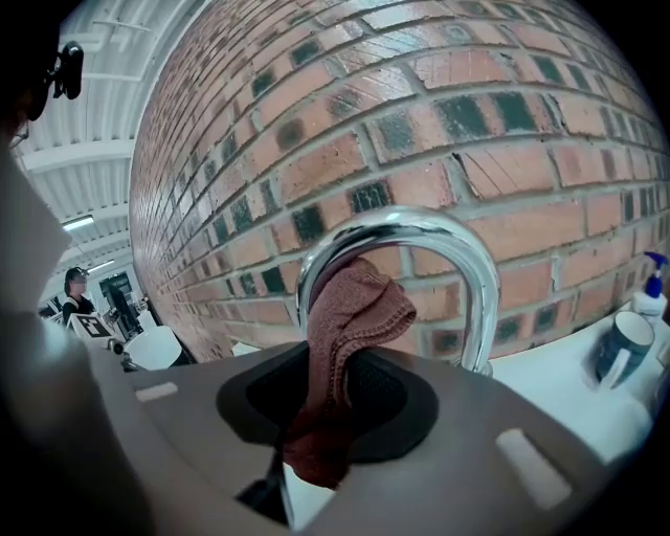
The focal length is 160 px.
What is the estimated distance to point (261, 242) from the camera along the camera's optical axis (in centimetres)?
23.3

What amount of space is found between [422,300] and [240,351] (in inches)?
18.12

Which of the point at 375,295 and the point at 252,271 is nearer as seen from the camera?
the point at 375,295

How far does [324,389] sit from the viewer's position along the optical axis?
0.280 feet

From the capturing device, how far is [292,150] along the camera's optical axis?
167mm

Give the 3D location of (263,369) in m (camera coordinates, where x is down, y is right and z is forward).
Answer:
(0.048, -0.032, 0.061)

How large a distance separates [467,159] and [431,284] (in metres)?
0.132

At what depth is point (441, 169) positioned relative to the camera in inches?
4.72

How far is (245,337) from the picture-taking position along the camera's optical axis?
1.214 feet

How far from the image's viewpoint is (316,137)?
0.500 feet

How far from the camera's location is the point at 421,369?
0.199 ft

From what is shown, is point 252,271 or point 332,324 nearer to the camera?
point 332,324

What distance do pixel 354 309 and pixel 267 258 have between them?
192 mm

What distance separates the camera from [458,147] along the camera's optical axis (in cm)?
10.6

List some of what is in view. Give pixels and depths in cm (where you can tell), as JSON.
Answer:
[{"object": "pump bottle", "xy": [652, 288]}, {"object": "chrome arched faucet", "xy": [418, 235], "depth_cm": 7.4}, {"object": "dark red knitted cloth", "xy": [347, 335], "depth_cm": 8.7}, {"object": "mug", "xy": [627, 347]}]

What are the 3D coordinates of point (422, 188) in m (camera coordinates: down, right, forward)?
(-0.074, 0.086, 0.133)

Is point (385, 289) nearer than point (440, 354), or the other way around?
point (385, 289)

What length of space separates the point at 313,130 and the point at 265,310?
0.983ft
